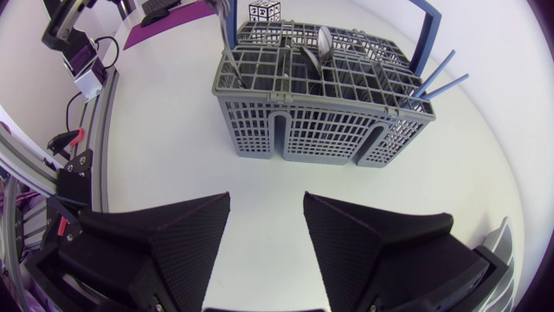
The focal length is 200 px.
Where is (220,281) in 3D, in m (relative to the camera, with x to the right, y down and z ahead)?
(-0.055, 0.153, 0.180)

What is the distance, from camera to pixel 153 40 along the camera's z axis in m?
0.465

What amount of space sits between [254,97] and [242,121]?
0.042 metres

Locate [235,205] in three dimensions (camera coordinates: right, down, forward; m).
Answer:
(-0.041, 0.072, 0.227)

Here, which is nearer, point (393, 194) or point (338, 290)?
point (338, 290)

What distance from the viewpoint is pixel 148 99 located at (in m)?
0.327

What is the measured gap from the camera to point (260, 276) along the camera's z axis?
0.184 metres

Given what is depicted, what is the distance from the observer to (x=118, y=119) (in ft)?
1.002

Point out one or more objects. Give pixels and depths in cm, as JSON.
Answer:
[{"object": "cutlery basket", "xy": [321, 130], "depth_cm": 18.8}, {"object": "spoon", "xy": [322, 39], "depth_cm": 15.6}]

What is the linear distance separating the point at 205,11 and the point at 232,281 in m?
0.737

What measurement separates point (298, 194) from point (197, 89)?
249mm

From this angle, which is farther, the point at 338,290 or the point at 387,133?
the point at 387,133

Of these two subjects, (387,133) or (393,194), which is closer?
(387,133)

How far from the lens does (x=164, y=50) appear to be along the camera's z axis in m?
0.418

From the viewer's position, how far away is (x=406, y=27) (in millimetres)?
467

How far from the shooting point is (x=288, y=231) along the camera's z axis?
21.0 cm

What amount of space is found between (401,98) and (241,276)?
0.824 ft

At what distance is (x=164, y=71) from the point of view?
14.49 inches
